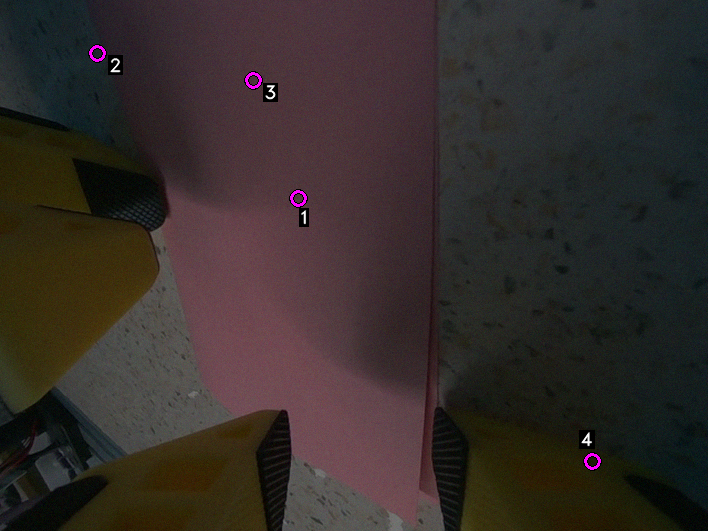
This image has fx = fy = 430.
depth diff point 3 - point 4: 2.1 cm.
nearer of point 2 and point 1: Point 1.
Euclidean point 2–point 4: 14.9 cm.
